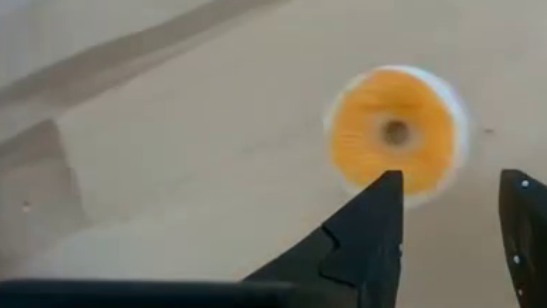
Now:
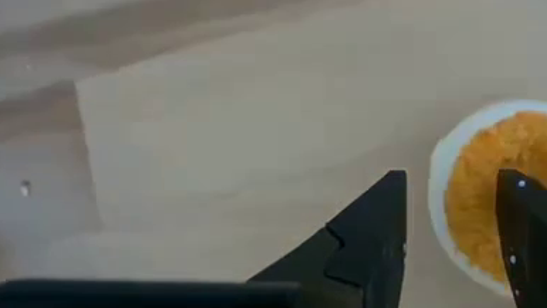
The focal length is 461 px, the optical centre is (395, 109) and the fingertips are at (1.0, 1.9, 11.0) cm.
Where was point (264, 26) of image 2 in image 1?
[191, 49]
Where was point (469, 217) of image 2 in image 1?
[358, 168]
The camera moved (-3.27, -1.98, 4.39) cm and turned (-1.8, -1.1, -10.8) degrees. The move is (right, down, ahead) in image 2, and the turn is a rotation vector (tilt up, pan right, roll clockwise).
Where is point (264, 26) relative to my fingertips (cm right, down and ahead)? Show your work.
In image 1: (191, 49)
Lens distortion: small
Corrected for the turn = (191, 49) rotated by (1.8, 1.1, 10.8) degrees = (216, -2)
Disparity in x = 216 - 264 = -48 px
Pixels from centre = 216 - 395 = -179 px
Depth = (focal length * move right - pixels from centre * move ahead) / disparity = (461 * (-3.27) - (-179) * 4.39) / (-48) = (-1507.47 - (-785.81)) / (-48) = -721.66 / (-48) = 15.0 cm
Right of the camera = (x - centre x) * depth / focal length = (264 - 395) * 15.0 / 461 = -4.3 cm
Down from the camera = (y - centre y) * depth / focal length = (26 - 109) * 15.0 / 461 = -2.7 cm
Offset = (right, down, depth) - fingertips = (-4.3, -2.7, 15.0) - (1.0, 1.9, 11.0) = (-5.3, -4.6, 4.0) cm
Would the fingertips close on that exact spot? no
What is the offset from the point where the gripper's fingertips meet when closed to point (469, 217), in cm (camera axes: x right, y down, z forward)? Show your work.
In image 1: (358, 168)
Lens distortion: small
Corrected for the turn = (358, 168) rotated by (1.8, 1.1, 10.8) degrees = (358, 146)
Disparity in x = 358 - 469 = -111 px
Pixels from centre = 358 - 395 = -37 px
Depth = (focal length * move right - pixels from centre * move ahead) / disparity = (461 * (-3.27) - (-37) * 4.39) / (-111) = (-1507.47 - (-162.43)) / (-111) = -1345.04 / (-111) = 12.1 cm
Right of the camera = (x - centre x) * depth / focal length = (469 - 395) * 12.1 / 461 = 1.9 cm
Down from the camera = (y - centre y) * depth / focal length = (217 - 109) * 12.1 / 461 = 2.8 cm
Offset = (right, down, depth) - fingertips = (1.9, 2.8, 12.1) - (1.0, 1.9, 11.0) = (0.9, 0.9, 1.1) cm
Would the fingertips close on that exact spot? maybe
